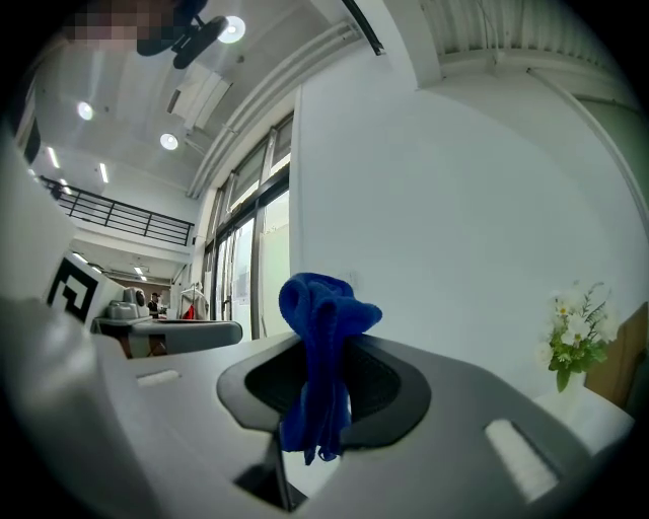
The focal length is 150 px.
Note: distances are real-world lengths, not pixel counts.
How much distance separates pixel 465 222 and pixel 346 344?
657 millimetres

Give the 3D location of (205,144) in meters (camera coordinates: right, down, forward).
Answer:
(-3.443, -3.160, 3.062)

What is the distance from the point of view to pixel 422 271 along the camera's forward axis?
529 millimetres

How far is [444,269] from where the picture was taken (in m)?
0.482

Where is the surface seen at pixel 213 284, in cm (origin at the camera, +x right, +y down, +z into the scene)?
(-228.0, 57.1, 263.9)

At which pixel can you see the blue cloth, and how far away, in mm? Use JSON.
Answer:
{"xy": [320, 345], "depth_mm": 87}

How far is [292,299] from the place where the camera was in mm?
102

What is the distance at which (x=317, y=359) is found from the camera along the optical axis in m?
0.087

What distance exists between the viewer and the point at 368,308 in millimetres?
98

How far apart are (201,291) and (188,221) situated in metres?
2.712

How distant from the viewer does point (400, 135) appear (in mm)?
672

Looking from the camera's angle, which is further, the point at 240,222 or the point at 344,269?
the point at 240,222

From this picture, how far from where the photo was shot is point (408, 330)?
1.678ft

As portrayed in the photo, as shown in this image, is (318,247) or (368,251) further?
(318,247)

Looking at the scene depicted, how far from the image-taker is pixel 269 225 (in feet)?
6.180

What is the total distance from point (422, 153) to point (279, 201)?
1692mm

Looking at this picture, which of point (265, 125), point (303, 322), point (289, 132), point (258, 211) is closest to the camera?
point (303, 322)

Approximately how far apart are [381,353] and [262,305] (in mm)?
1816
